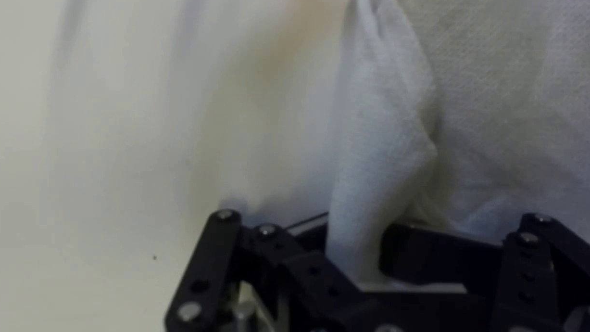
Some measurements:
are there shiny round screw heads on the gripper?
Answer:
yes, there are several
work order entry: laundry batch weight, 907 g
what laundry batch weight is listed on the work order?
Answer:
907 g
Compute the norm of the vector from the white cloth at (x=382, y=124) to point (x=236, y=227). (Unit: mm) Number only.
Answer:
64
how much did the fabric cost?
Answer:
can't tell that from the photo
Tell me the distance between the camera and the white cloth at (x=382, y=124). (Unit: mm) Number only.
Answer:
127
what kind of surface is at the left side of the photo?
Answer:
a plain, pale, whitish surface
